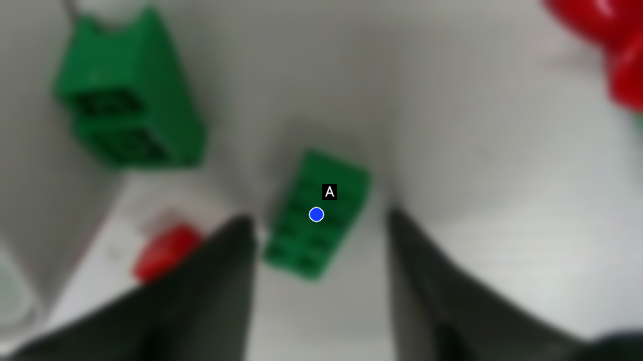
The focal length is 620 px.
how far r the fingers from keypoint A Approximately 1.1 cm.
